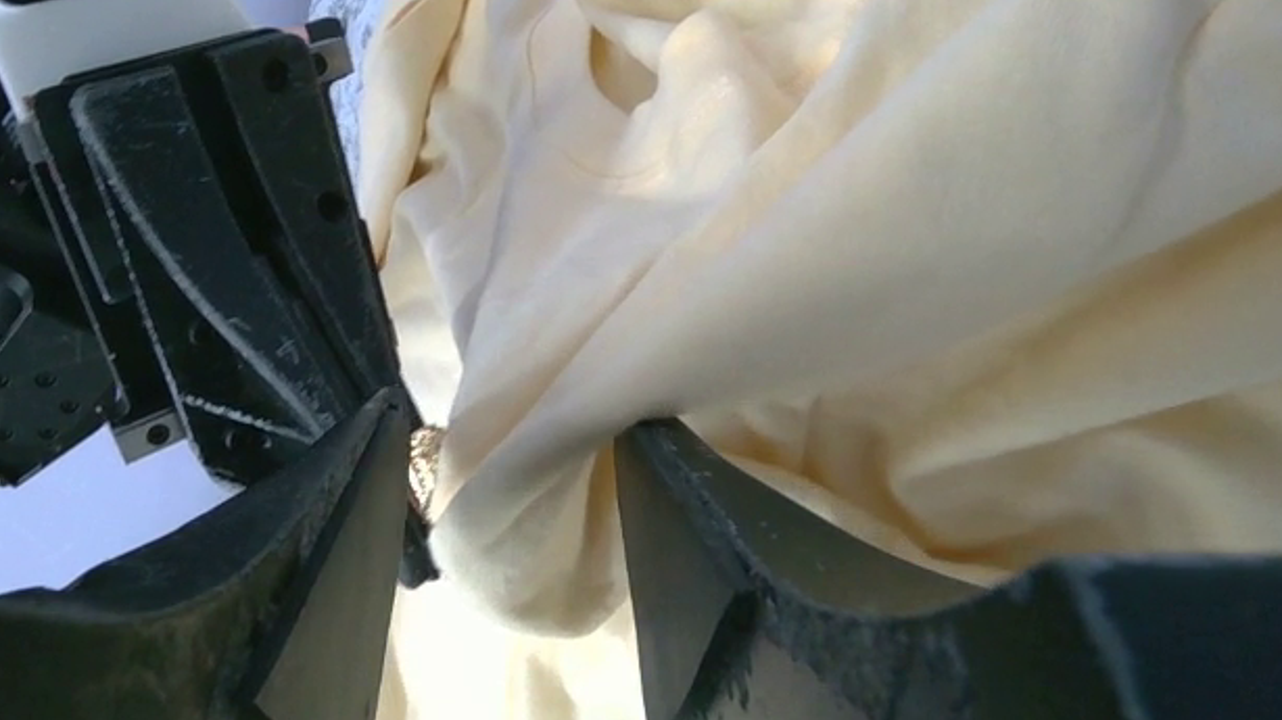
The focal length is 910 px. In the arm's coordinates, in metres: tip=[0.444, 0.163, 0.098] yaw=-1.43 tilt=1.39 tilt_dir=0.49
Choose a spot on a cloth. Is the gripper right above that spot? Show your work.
Cloth: at (877, 145)
Where the gripper would land: (509, 407)
Error right in the image ≈ 0.050 m
Error up in the image ≈ 0.034 m
Image right, in the arm's axes = (cos(yaw), sin(yaw)) = (cos(-1.43), sin(-1.43)) = (0.140, -0.990)
Image up, in the arm's axes = (-sin(yaw), cos(yaw)) = (0.990, 0.140)
Move = error right * image right + error up * image up = 0.050 * (0.140, -0.990) + 0.034 * (0.990, 0.140) = (0.041, -0.045) m
Target = tip + move = (0.444, 0.163) + (0.041, -0.045) = (0.485, 0.118) m
Distance to move = sqrt(0.041^2 + (-0.045)^2) = 0.061 m
Lined up (within 0.02 m)? 0.061 >= 0.02, so no
